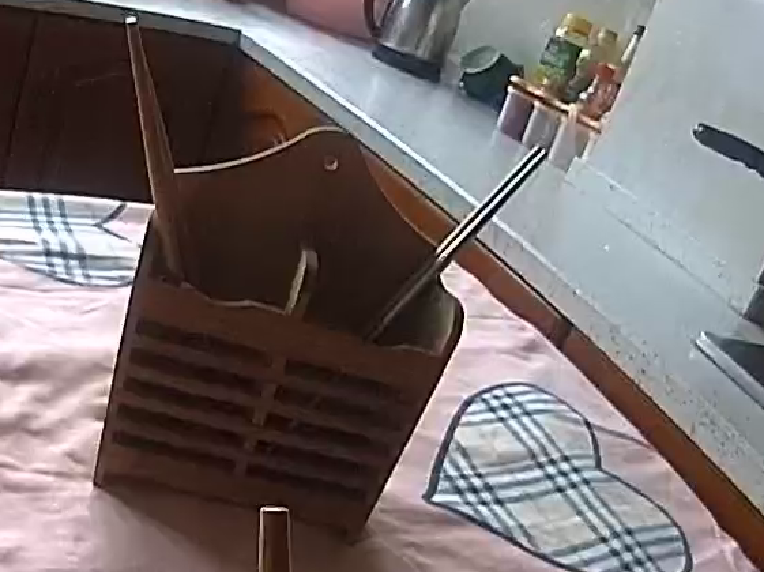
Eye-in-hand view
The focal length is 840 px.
### Does sliding the wooden utensil holder seen at 233,401 across to the kettle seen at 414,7 bring it closer to the camera or take it farther from the camera?
Farther

### Taking the kettle as reference, does the wooden utensil holder seen at 233,401 lie to the right or left of it in the picture?
Left

### Is the wooden utensil holder seen at 233,401 too broad to fit between fingers with a 10 inches opening?
No

### I need the image direction: is the kettle up or down from the wooden utensil holder seen at 233,401 in this shot?
Up

